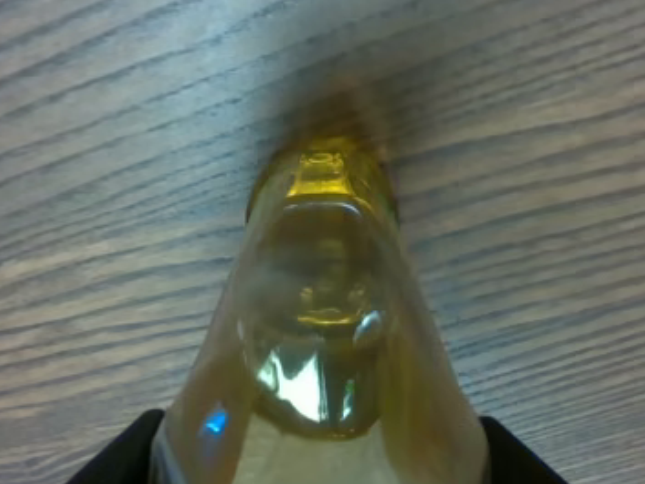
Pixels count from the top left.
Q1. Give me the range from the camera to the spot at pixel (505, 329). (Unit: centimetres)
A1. 20.1

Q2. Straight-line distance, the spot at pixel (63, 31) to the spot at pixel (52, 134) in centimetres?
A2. 3.0

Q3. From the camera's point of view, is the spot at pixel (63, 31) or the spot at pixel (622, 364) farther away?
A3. spot at pixel (622, 364)

